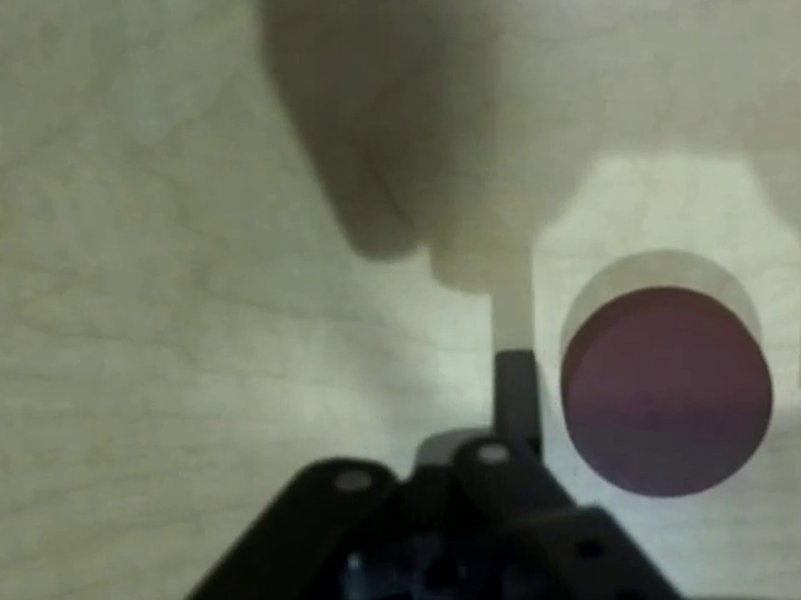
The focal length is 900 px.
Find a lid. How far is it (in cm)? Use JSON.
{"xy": [665, 390], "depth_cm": 16.3}
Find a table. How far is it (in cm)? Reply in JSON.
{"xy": [96, 428], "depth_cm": 18.2}
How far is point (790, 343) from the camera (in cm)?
17.8
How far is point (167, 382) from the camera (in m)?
0.18
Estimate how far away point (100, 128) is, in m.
0.17
